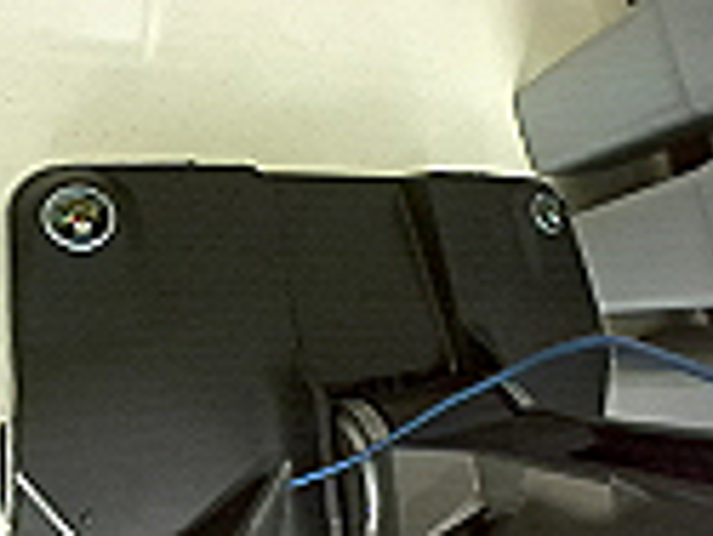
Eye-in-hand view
Q1. How far does the camera sit from the spot at pixel x=305, y=367? In metres, please. Round it.
A1. 0.47 meters.

Q2. From this vantage point, how far off is the spot at pixel x=459, y=139? In metres, please. Round it.
A2. 1.02 meters.

Q3. Could you estimate how far the spot at pixel x=385, y=230 is from the camera? In metres, please. Round it.
A3. 0.61 meters.

Q4. Give me the range from the camera to the spot at pixel x=419, y=88. In metres, please. Round it.
A4. 1.00 meters.

Q5. How far into the scene is the spot at pixel x=2, y=173, counting from the camera? In metres, please. Round it.
A5. 0.67 meters.

Q6. Need depth of the spot at pixel x=487, y=259 from the camera. In metres, please. Round it.
A6. 0.61 meters.

Q7. What is the distance between the camera and the spot at pixel x=675, y=504? In metres, please. Round it.
A7. 0.22 meters.

